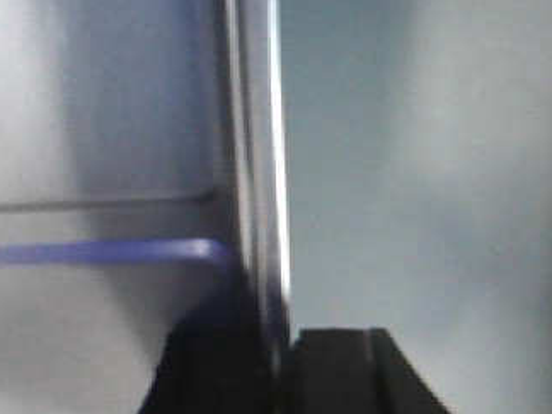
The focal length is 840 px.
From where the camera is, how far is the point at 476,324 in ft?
0.550

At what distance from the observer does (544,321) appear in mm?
169

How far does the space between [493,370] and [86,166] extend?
3.83 inches

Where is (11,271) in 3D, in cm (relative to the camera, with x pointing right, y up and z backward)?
(-3.7, -0.9, -11.9)

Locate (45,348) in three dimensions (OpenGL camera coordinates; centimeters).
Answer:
(-3.3, -2.0, -12.2)

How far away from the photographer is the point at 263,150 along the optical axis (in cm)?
10.7

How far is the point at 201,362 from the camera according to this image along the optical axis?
10.3cm

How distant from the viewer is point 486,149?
0.514 feet

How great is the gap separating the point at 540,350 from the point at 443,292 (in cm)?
2.4

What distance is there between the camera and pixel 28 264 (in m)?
0.119

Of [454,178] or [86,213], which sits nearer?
[86,213]

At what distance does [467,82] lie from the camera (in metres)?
0.153

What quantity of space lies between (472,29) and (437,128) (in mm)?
19

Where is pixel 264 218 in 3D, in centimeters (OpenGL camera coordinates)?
(-0.1, -0.2, -11.0)

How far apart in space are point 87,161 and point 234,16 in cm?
2.9

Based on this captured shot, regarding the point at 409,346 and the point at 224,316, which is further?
the point at 409,346

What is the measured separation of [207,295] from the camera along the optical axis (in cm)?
11.6

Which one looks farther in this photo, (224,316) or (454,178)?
(454,178)

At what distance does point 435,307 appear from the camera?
0.165 metres
